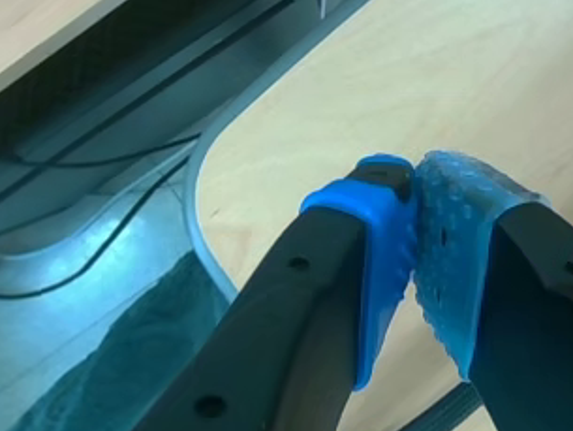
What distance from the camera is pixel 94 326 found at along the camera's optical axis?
1.20 metres

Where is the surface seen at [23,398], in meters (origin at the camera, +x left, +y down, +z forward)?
(0.415, 0.288, 1.231)

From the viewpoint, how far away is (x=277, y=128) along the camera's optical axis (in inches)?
14.63

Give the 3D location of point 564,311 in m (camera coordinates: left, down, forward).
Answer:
(-0.033, 0.011, 0.085)

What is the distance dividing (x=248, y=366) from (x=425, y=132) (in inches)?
11.95

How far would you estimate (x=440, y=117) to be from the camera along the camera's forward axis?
1.192ft

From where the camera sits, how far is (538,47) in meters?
0.35

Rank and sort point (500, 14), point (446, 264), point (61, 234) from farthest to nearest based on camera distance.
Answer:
point (61, 234), point (500, 14), point (446, 264)

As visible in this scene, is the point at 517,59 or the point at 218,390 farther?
the point at 517,59

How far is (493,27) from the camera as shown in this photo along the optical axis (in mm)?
354

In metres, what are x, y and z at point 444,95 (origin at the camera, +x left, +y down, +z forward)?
(-0.079, -0.060, 0.362)

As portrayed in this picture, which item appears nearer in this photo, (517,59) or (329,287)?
(329,287)

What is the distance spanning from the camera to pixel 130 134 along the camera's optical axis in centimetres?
69.6

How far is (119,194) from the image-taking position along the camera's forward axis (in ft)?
3.80

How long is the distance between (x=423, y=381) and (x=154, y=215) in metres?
0.83

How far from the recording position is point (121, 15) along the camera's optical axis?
1.730ft

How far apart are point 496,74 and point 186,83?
371 millimetres

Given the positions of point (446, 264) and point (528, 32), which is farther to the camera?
point (528, 32)

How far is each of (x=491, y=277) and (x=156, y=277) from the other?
110.2cm

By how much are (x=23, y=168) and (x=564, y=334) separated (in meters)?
0.56

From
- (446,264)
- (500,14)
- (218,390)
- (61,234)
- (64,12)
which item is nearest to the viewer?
(218,390)

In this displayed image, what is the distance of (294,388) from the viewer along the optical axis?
0.254ft

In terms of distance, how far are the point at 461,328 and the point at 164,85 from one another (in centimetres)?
54.1
